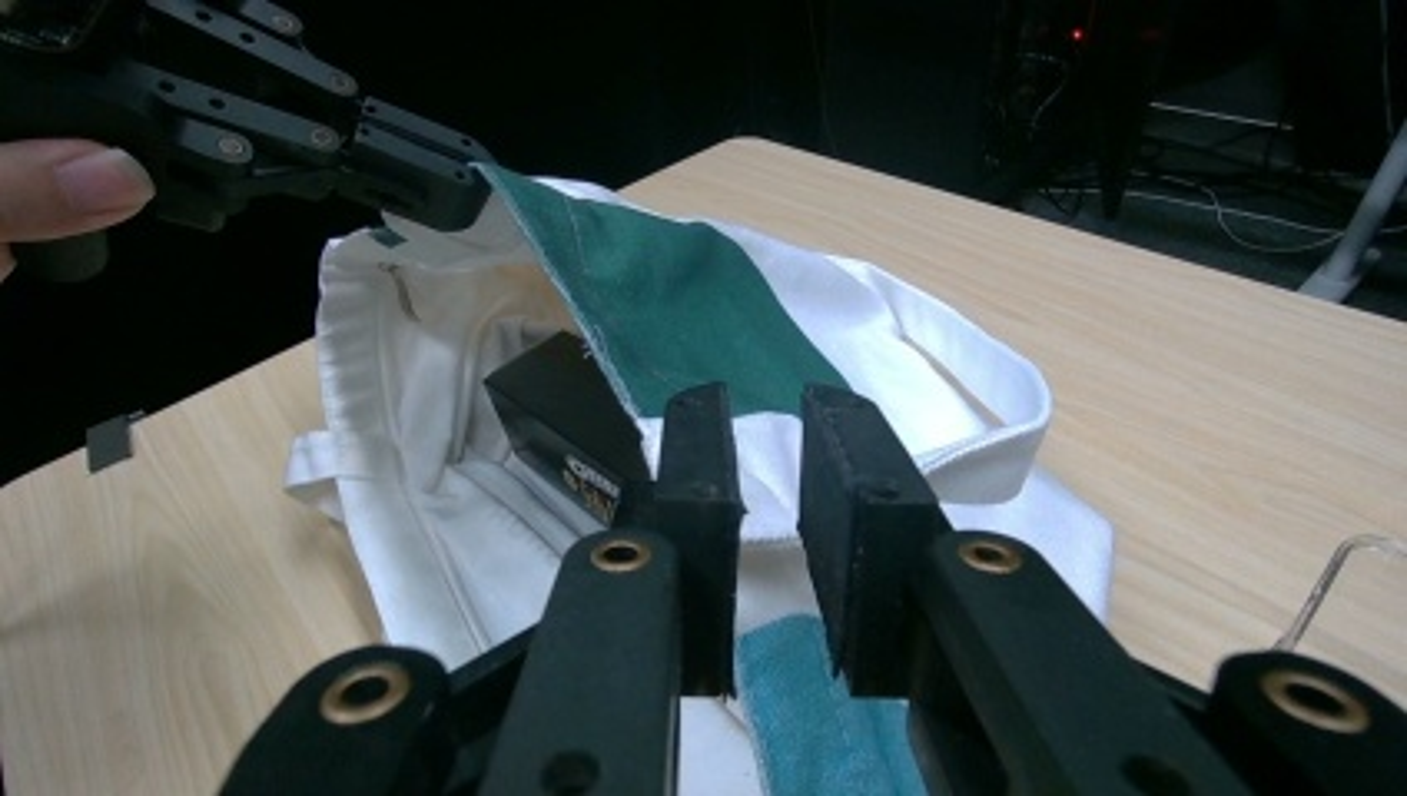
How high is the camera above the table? 254 mm
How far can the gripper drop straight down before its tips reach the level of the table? 175 mm
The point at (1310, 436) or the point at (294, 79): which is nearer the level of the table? the point at (1310, 436)
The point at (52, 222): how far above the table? 193 mm
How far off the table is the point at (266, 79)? 204 mm
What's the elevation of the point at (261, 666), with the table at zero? 0 mm
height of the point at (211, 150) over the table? 200 mm
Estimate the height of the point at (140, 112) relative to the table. 211 mm
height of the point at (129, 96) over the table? 213 mm
